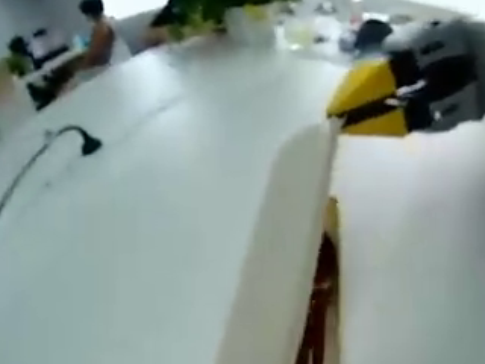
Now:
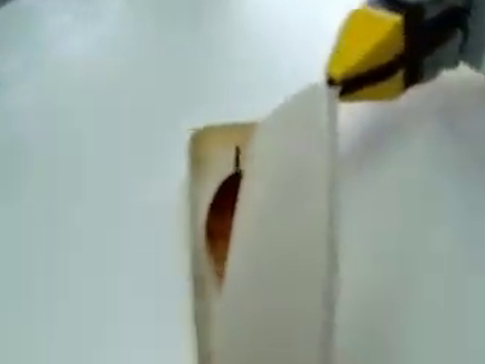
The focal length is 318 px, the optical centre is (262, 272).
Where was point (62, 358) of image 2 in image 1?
[153, 345]
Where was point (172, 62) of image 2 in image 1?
[252, 144]
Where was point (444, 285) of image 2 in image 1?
[460, 313]
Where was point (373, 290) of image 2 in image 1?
[401, 313]
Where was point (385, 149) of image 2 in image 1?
[416, 213]
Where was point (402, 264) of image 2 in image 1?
[425, 296]
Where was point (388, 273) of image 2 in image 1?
[413, 302]
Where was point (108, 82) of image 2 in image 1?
[201, 154]
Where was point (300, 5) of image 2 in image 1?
hidden
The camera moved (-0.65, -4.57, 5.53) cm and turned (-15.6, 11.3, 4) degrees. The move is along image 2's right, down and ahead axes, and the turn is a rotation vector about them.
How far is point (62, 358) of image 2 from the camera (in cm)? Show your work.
Same point in image 1: (153, 345)
Lens distortion: too large to triangulate
Depth by eye ≈ 14.6 cm
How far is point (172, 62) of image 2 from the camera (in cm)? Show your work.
Same point in image 1: (252, 144)
Lens distortion: too large to triangulate
Depth by eye ≈ 24.1 cm
